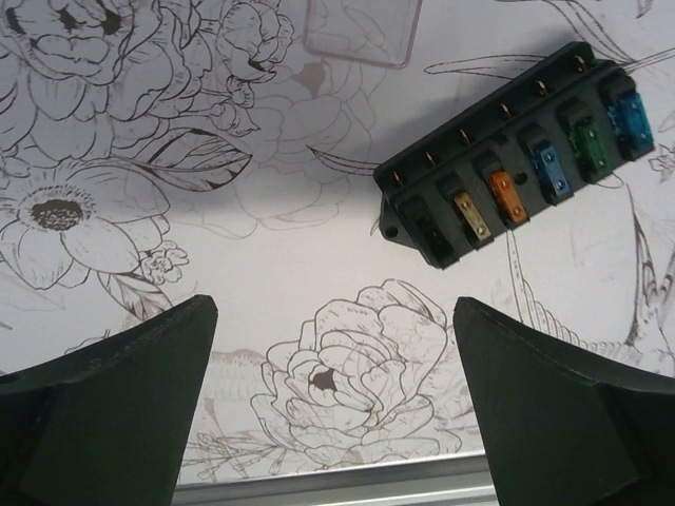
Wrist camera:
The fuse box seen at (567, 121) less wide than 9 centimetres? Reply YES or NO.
YES

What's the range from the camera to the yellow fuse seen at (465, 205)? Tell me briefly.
Depth: 15.1 centimetres.

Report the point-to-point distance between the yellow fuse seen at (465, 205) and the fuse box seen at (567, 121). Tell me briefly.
It's about 4.3 centimetres.

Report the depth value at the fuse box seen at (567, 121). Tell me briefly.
The fuse box seen at (567, 121) sits about 14.0 centimetres away.

